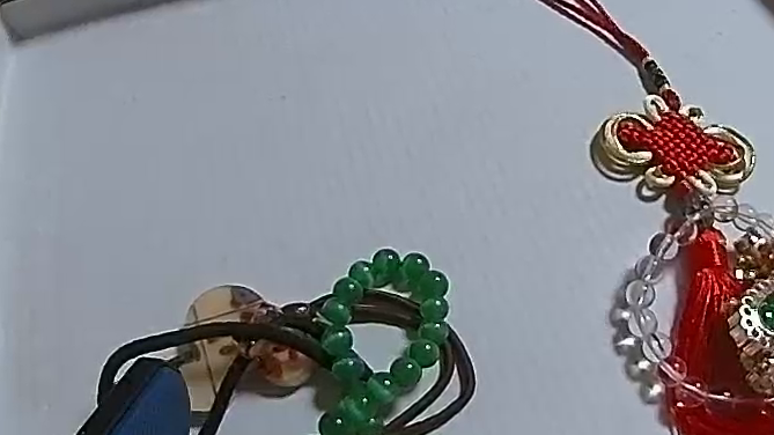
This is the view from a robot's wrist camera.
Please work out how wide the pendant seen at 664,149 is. That'd be about 4.4 centimetres.
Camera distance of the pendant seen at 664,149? 21.8 centimetres, roughly.
